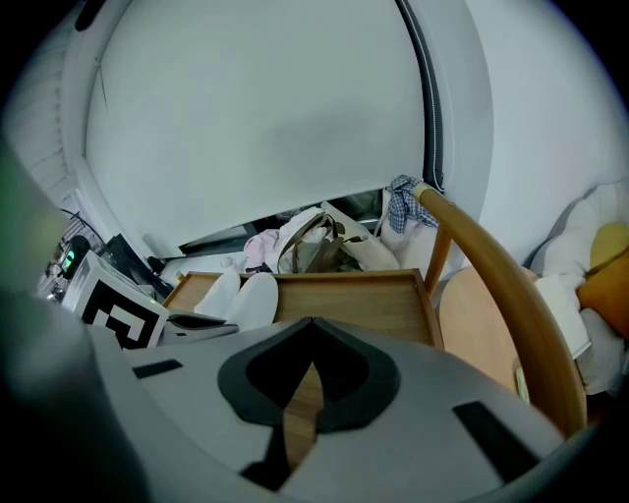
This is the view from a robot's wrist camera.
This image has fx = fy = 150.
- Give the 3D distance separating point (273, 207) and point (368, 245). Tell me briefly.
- ~0.486 meters
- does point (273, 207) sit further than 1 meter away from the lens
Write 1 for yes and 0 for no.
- 0
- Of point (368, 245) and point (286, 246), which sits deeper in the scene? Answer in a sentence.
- The farther one is point (286, 246).
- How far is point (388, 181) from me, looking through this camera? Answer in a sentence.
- The camera is 0.541 meters from point (388, 181).
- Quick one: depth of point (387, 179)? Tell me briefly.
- Roughly 0.536 meters from the viewpoint.
